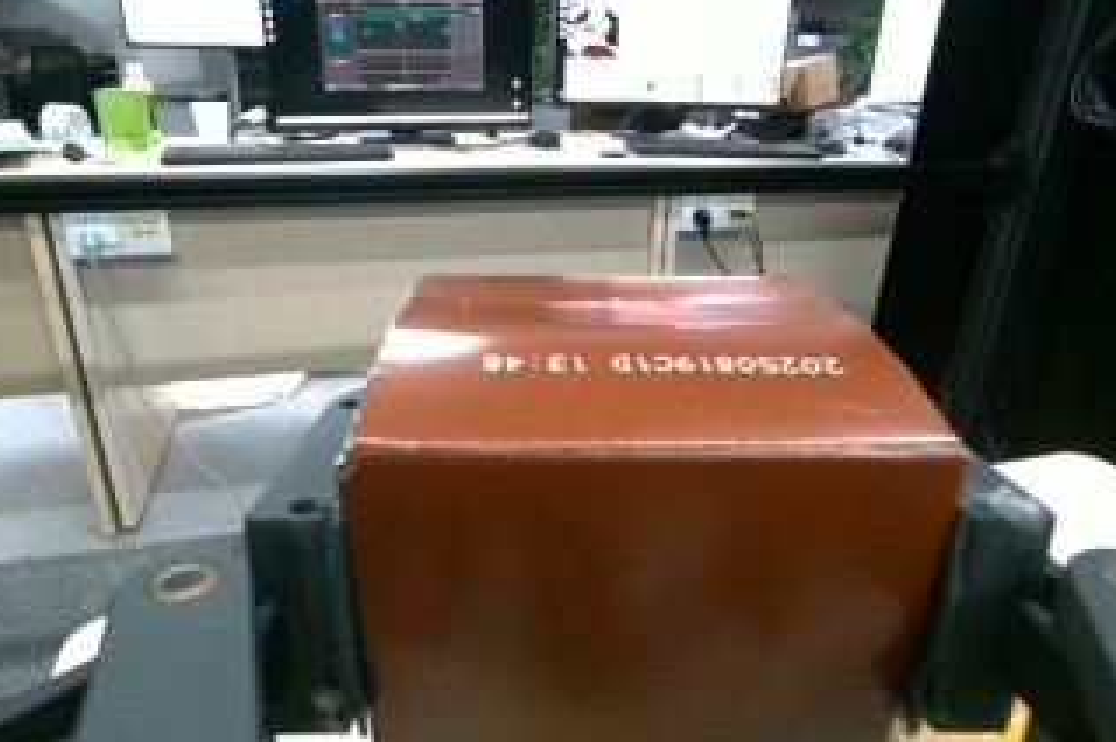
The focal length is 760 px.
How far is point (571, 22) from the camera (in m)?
1.705
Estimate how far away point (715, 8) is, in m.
1.776
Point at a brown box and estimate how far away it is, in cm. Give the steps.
Position in the image: (648, 470)
Edge pixels: (348, 539), (942, 539)
Apparent size = 942 - 348 = 594 px
True size: about 5.7 cm
Depth = focal length * true size / apparent size = 760 * 5.7 / 594 = 7.3 cm
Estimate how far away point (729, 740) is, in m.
0.082
